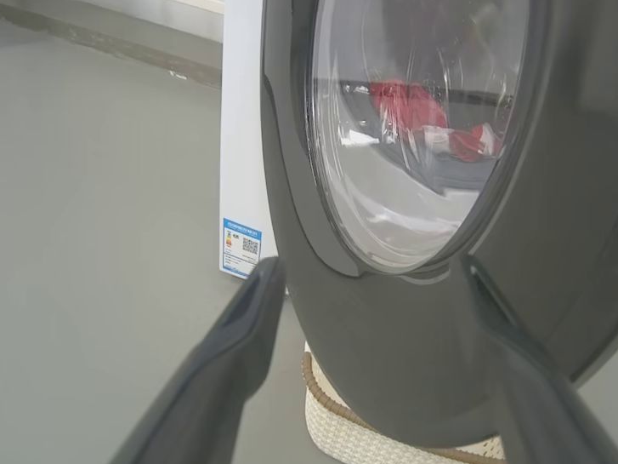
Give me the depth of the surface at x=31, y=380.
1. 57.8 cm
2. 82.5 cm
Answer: 1.
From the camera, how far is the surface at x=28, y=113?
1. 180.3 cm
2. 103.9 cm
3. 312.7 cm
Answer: 2.
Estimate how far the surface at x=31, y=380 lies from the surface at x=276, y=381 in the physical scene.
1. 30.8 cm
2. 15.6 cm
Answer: 1.
